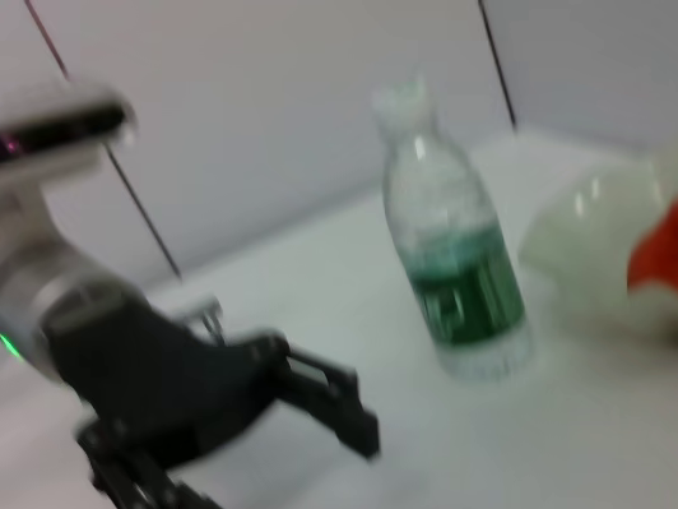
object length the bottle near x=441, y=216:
6.8 inches
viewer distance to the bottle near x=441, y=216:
15.8 inches
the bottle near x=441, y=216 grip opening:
2.3 inches
